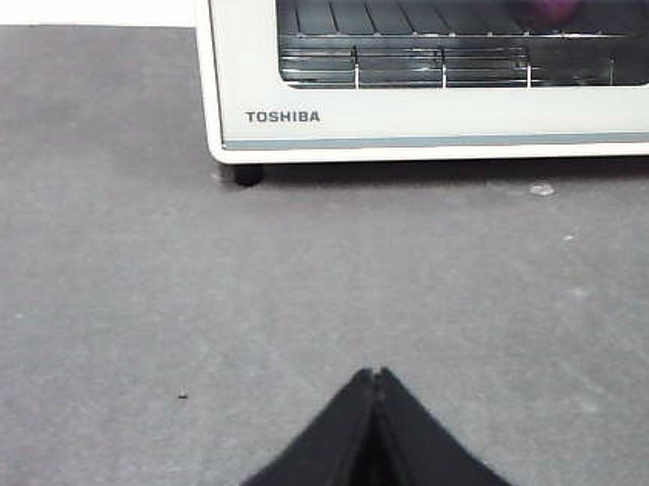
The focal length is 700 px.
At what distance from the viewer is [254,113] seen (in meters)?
0.40

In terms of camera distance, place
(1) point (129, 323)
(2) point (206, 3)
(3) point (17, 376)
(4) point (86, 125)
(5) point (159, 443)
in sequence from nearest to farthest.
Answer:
(5) point (159, 443), (3) point (17, 376), (1) point (129, 323), (2) point (206, 3), (4) point (86, 125)

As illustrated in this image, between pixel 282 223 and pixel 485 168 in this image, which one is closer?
pixel 282 223

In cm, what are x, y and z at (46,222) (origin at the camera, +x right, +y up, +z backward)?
(-15.6, 1.2, -40.7)

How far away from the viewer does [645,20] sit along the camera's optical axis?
1.262ft

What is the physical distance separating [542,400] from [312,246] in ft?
0.50

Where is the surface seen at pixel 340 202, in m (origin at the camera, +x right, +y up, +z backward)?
(0.010, 0.025, -0.427)

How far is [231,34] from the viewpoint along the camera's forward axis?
0.37 metres

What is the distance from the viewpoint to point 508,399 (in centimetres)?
28.9

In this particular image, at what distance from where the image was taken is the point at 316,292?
0.35m

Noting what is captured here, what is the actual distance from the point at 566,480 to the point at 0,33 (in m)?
0.67

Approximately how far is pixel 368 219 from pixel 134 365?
16.3 cm

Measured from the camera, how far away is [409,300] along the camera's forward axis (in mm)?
345

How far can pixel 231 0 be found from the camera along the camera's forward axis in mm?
363

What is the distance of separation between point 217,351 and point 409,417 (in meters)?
0.22

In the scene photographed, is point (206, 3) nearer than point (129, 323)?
No

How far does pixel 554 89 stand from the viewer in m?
0.40

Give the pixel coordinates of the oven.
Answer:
(515, 19)
